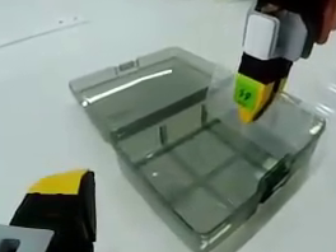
Query: Let me know the depth of the surface at (273, 44). Round it. Write numbers in words.
Result: Sixteen centimetres.
Query: What is the true 3D distance from the box near (186, 163) to the surface at (300, 89)? Round it. Write numbers in words.
Result: Twenty centimetres.
Query: Please tell me the depth of the box near (186, 163) as seen from the camera. Round it. Write numbers in words.
Result: Twenty-six centimetres.
Query: Any idea how far the surface at (288, 113) is from the surface at (194, 201)? Round it. Write numbers in words.
Result: Thirteen centimetres.
